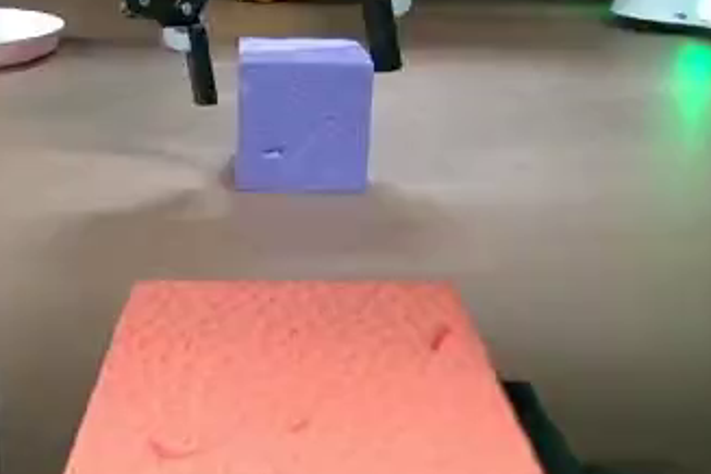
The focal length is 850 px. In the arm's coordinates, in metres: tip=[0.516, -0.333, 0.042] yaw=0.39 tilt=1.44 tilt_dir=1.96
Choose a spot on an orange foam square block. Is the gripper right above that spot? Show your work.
Orange foam square block: pixel (303, 455)
Going straight down, the gripper lands at: (246, 392)
Error right in the picture ≈ 0.011 m
Error up in the picture ≈ -0.042 m
Picture right, in the arm's axes = (cos(yaw), sin(yaw)) = (cos(0.39), sin(0.39)) = (0.925, 0.380)
Picture up, in the arm's axes = (-sin(yaw), cos(yaw)) = (-0.380, 0.925)
Move = error right × picture right + error up × picture up = 0.011 × (0.925, 0.380) + (-0.042) × (-0.380, 0.925) = (0.026, -0.035) m
Target = tip + move = (0.516, -0.333) + (0.026, -0.035) = (0.542, -0.368) m
Length of the move = √(0.026² + (-0.035)²) = 0.044 m
Lined up (within 0.02 m)? 0.044 ≥ 0.02, so no
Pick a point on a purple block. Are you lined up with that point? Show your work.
Purple block: pixel (303, 85)
Going straight down, the gripper lands at: (246, 392)
Error right in the picture ≈ 0.009 m
Error up in the picture ≈ 0.224 m
Picture right, in the arm's axes = (cos(yaw), sin(yaw)) = (cos(0.39), sin(0.39)) = (0.925, 0.380)
Picture up, in the arm's axes = (-sin(yaw), cos(yaw)) = (-0.380, 0.925)
Move = error right × picture right + error up × picture up = 0.009 × (0.925, 0.380) + 0.224 × (-0.380, 0.925) = (-0.077, 0.211) m
Target = tip + move = (0.516, -0.333) + (-0.077, 0.211) = (0.439, -0.122) m
Length of the move = √((-0.077)² + 0.211²) = 0.225 m
Lined up (within 0.02 m)? 0.225 ≥ 0.02, so no
